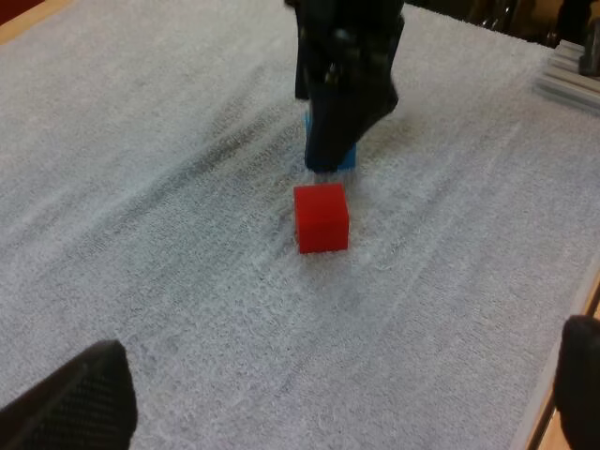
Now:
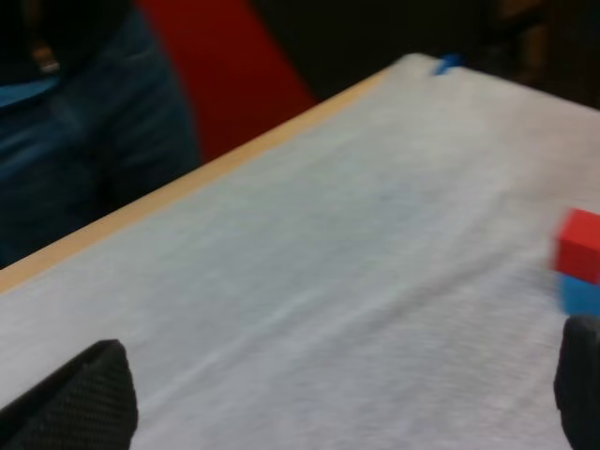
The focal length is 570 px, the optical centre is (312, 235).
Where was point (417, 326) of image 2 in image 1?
[178, 207]
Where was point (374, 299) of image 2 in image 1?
[131, 188]
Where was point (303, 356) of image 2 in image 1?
[58, 256]
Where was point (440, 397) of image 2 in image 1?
[204, 267]
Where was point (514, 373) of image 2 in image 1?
[270, 232]
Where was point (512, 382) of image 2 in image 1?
[269, 240]
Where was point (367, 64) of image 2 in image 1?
out of view
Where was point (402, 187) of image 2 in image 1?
[152, 74]
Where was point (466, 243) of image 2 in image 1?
[220, 122]
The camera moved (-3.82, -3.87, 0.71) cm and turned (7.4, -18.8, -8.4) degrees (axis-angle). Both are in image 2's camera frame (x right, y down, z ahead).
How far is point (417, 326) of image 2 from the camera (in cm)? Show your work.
In image 1: (178, 207)
Lens distortion: small
With the camera's turn undone = (178, 207) rotated by (-7.4, 18.8, 8.4) degrees = (367, 276)
Disparity in x = 367 - 417 = -50 px
Pixels from centre = 367 - 312 = 55 px
Depth = (focal length * move right - pixels from centre * move ahead) / disparity = (570 * (-3.82) - 55 * 0.71) / (-50) = (-2177.4 - 39.05) / (-50) = -2216.45 / (-50) = 44.3 cm
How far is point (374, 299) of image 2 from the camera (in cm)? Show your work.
In image 1: (131, 188)
Lens distortion: small
With the camera's turn undone = (131, 188) rotated by (-7.4, 18.8, 8.4) degrees = (327, 251)
Disparity in y = 251 - 299 = -48 px
Pixels from centre = 251 - 235 = 16 px
Depth = (focal length * move down - pixels from centre * move ahead) / disparity = (570 * (-3.87) - 16 * 0.71) / (-48) = (-2205.9 - 11.36) / (-48) = -2217.26 / (-48) = 46.2 cm
